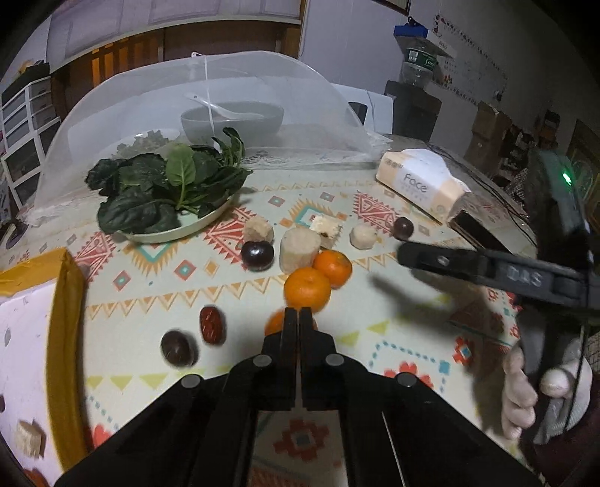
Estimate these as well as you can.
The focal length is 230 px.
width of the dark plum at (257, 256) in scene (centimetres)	2.9
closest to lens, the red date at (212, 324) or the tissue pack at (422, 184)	red date
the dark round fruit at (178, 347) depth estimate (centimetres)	12.8
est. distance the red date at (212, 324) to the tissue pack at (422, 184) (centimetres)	32.5
